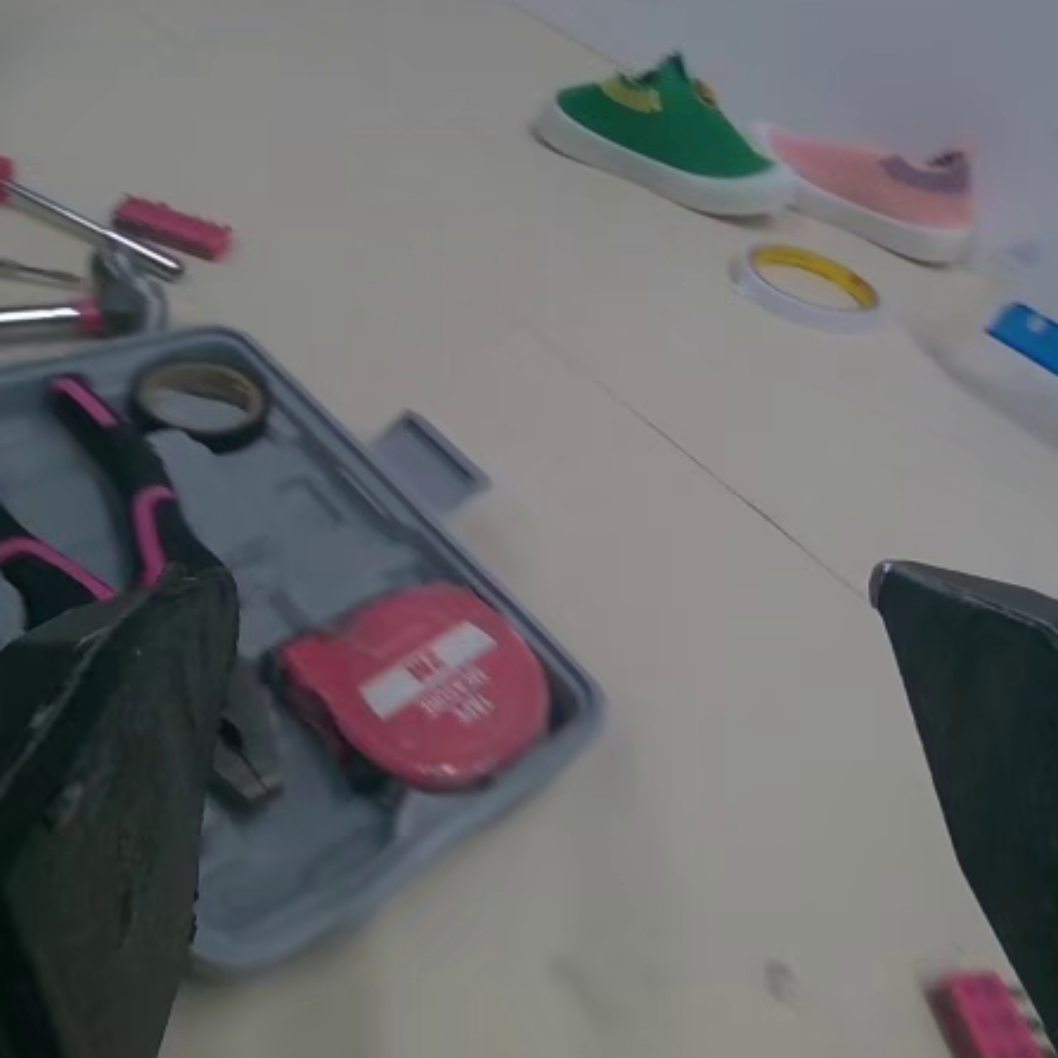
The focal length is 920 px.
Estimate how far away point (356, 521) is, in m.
0.284
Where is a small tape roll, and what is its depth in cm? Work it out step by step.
Location: (862, 315)
Edge pixels: (737, 263), (880, 311)
Size in pixels = √((880 − 737)² + (311 − 263)²) = 151 px
Physical size ≈ 9.0 cm
Depth = focal length × physical size ÷ size in pixels = 920 × 9.0 ÷ 151 = 54.8 cm
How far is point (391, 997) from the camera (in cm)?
19.6
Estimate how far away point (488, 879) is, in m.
0.222
